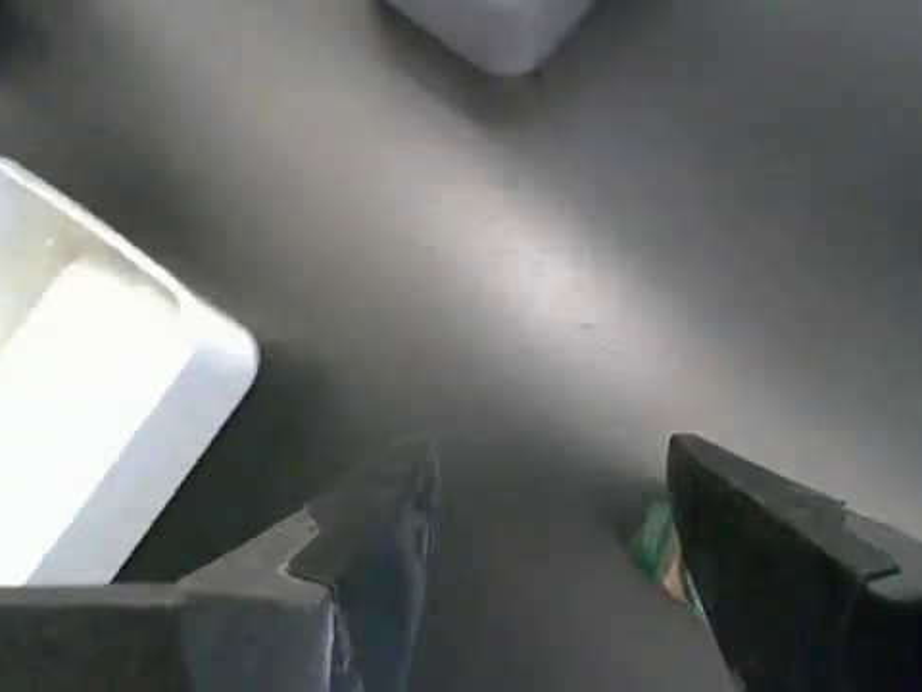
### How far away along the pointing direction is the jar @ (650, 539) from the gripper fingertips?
15.1 centimeters

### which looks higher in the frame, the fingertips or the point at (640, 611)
the fingertips

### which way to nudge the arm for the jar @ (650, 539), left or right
right

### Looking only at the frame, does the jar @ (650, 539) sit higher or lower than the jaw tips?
lower

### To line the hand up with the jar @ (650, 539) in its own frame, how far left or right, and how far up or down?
right: 6.2 centimeters, down: 13.3 centimeters

